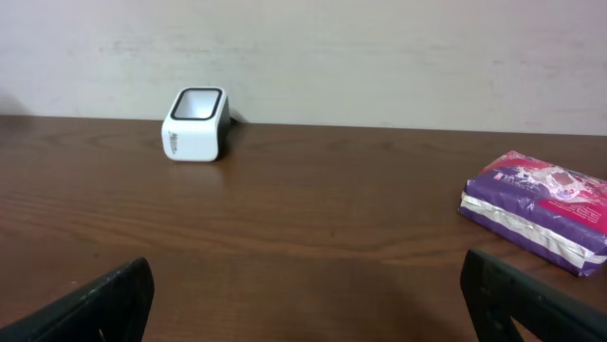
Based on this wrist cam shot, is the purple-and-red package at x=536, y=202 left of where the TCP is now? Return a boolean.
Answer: False
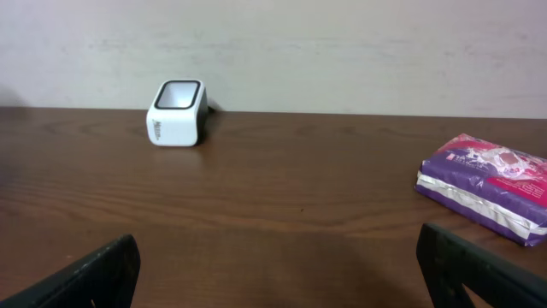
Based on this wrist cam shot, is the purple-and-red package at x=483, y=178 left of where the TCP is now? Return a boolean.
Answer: False
